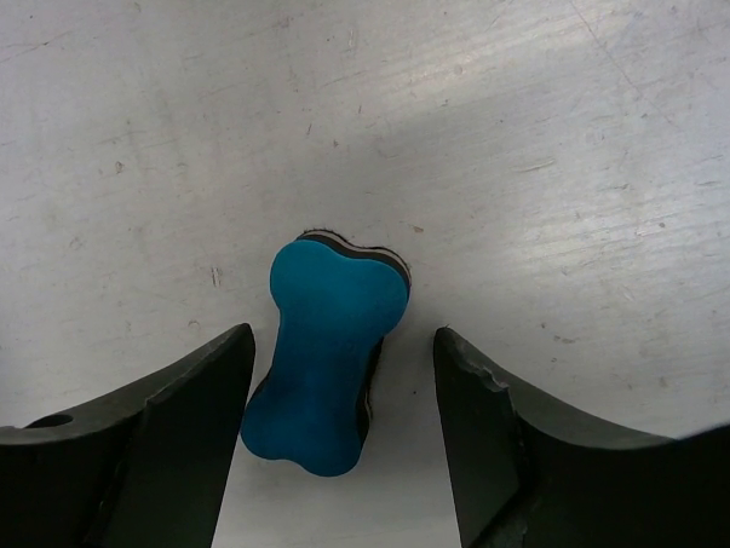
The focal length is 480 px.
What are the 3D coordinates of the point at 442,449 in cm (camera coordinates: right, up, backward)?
(2.7, -6.0, -16.1)

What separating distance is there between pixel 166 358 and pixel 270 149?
8.3cm

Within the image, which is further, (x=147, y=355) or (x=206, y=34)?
(x=147, y=355)

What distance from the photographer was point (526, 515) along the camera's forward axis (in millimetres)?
72

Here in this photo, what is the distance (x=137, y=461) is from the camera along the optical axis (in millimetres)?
72

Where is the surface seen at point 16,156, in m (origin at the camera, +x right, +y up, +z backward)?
(-0.113, 0.038, -0.153)

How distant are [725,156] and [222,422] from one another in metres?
0.15

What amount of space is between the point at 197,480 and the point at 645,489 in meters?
0.09

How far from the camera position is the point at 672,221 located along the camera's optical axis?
13.2cm

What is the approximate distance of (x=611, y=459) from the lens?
48 mm

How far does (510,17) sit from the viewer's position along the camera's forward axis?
125 mm

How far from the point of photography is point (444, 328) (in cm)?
14.5

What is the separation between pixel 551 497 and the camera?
0.206 ft

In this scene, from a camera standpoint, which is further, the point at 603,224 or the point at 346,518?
the point at 346,518

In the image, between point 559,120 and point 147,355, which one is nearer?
point 559,120

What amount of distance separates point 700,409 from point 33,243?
0.23m

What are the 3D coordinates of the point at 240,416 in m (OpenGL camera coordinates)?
(-0.036, -0.041, -0.136)

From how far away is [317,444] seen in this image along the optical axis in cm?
14.0

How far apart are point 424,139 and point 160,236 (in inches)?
3.51

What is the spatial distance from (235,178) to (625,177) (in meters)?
0.11

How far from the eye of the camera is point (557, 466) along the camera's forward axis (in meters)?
0.06
